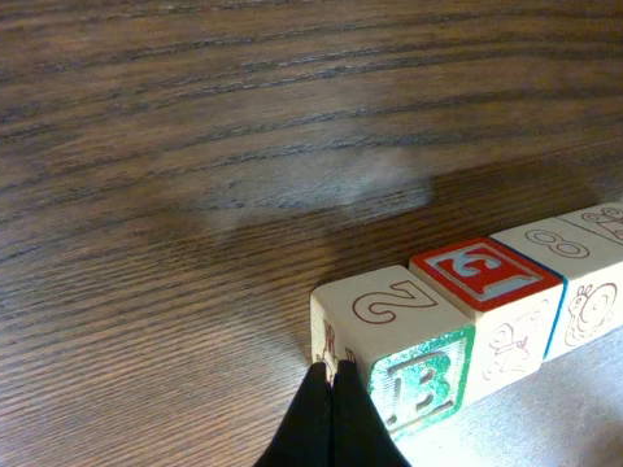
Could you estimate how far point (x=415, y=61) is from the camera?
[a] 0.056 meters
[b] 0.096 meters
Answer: [b] 0.096 meters
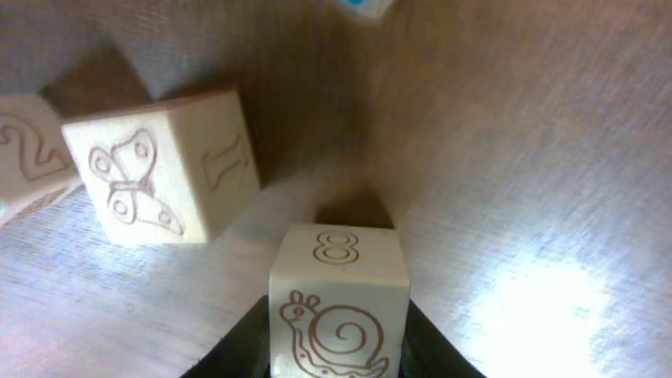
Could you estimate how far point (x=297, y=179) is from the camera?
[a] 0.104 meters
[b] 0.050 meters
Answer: [a] 0.104 meters
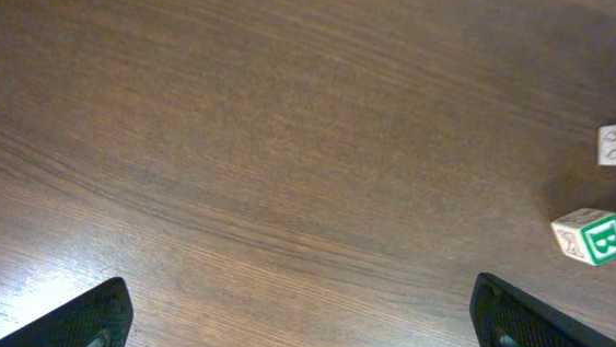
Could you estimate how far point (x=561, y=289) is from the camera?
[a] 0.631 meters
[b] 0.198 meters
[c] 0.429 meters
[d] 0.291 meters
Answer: [d] 0.291 meters
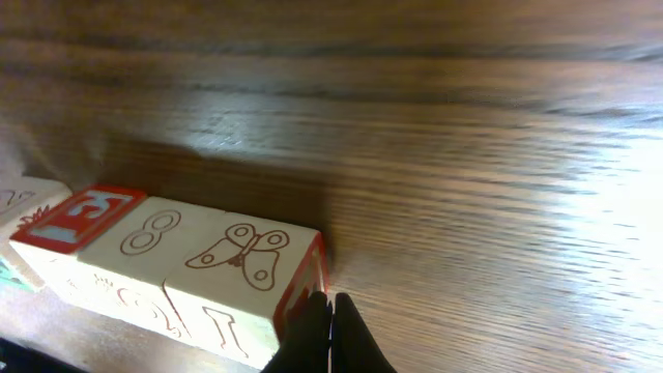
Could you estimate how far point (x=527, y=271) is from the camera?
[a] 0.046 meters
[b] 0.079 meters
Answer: [b] 0.079 meters
